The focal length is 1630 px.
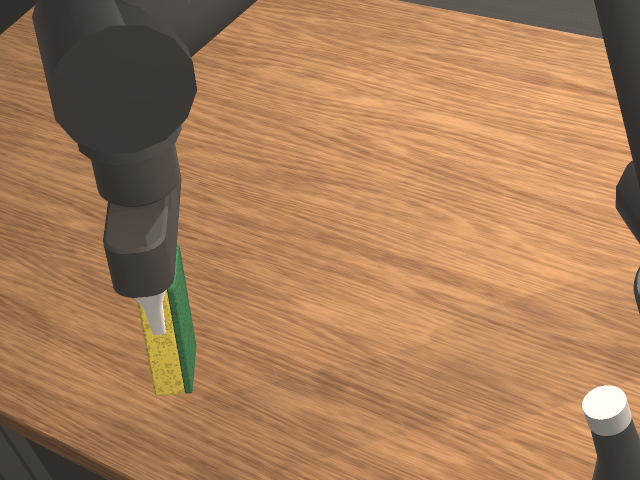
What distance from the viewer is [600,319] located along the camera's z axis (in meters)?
1.479

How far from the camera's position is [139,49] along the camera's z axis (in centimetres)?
109.6

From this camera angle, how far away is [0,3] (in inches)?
163.06

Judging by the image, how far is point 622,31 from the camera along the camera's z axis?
48.35 inches

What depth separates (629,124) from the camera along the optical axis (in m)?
1.301

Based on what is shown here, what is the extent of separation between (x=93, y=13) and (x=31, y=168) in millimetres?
894

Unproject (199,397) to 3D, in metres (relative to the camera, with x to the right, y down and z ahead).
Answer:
(-0.116, 0.152, 1.575)

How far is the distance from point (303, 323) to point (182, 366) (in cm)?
32.6

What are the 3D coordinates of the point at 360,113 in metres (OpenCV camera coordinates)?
(0.045, -0.142, 1.835)

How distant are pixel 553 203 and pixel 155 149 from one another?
1.865ft

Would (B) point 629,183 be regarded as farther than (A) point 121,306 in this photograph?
No

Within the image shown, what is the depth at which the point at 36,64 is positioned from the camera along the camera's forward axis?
7.065 feet

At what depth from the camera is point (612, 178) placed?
1.616m

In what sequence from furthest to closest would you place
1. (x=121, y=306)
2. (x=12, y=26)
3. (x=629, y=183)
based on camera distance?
1. (x=12, y=26)
2. (x=121, y=306)
3. (x=629, y=183)

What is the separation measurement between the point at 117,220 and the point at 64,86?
5.20 inches

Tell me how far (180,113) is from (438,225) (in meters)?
0.564

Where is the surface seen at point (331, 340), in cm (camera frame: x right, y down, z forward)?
(1.1, 9.7, 157.4)

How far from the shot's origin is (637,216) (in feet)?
4.526

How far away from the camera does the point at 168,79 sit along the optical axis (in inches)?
43.89

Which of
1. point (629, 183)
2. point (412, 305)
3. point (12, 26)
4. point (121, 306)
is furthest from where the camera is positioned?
point (12, 26)

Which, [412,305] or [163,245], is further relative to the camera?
[412,305]

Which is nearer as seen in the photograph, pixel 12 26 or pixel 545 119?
pixel 545 119

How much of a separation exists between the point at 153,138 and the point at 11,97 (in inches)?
40.11
